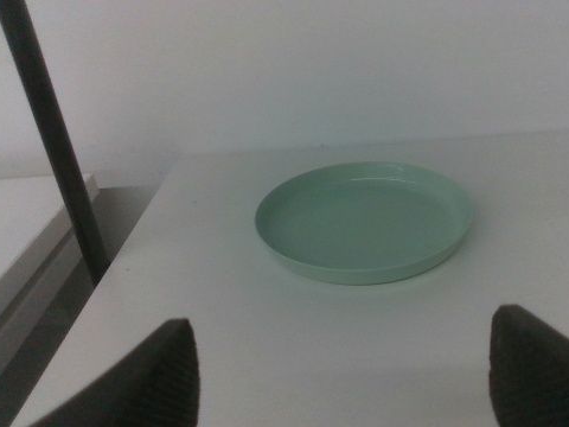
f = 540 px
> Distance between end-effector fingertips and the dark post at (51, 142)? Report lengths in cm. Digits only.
36.0
